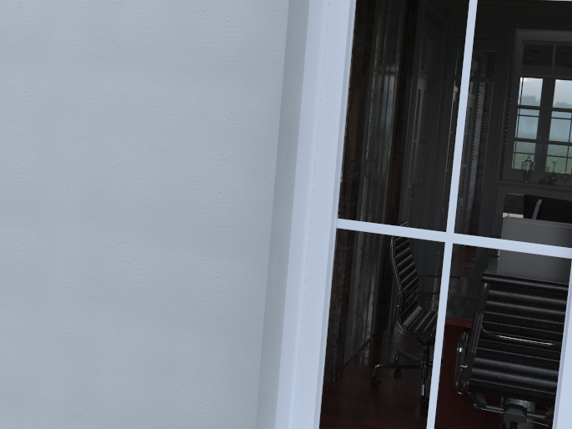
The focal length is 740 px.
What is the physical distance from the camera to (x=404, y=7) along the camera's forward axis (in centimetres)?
546

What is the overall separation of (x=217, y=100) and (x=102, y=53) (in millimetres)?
367

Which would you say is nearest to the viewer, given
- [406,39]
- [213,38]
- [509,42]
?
[213,38]

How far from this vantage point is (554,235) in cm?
377

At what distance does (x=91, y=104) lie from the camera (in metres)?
2.08

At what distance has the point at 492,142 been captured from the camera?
22.9 ft

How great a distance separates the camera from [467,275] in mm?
4659

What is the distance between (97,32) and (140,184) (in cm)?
44

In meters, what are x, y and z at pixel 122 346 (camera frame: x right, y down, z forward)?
(-0.46, 0.37, 2.12)

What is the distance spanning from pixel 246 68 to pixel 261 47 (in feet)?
0.22

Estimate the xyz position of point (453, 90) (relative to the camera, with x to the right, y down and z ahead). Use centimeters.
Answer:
(163, -121, 706)

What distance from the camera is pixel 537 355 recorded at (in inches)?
130

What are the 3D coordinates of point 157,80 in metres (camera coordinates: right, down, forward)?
(-0.34, -0.36, 2.00)

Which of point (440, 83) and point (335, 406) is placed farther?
point (440, 83)

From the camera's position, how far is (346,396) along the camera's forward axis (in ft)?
14.7

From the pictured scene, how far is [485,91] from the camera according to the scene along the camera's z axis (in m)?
10.6

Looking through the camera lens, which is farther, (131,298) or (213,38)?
(131,298)

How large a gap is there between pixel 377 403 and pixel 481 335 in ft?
4.02

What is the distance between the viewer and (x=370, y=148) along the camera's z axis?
5.02 m

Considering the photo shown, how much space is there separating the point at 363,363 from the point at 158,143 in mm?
3441

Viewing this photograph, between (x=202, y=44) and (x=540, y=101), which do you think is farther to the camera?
(x=540, y=101)

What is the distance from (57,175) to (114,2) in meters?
0.51

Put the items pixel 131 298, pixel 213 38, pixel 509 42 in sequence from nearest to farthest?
pixel 213 38 < pixel 131 298 < pixel 509 42
